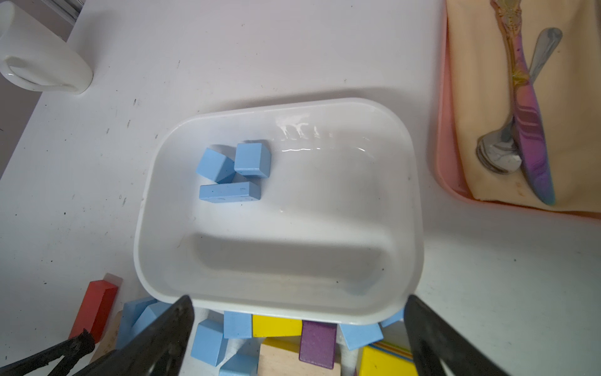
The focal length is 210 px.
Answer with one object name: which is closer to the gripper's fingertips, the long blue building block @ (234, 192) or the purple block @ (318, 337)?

purple block

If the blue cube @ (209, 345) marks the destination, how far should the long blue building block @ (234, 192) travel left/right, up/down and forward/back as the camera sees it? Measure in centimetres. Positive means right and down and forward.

(-2.1, 14.1, -1.4)

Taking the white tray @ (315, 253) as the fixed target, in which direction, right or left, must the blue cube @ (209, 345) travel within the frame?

right

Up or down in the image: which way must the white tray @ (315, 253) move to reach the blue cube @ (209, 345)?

down

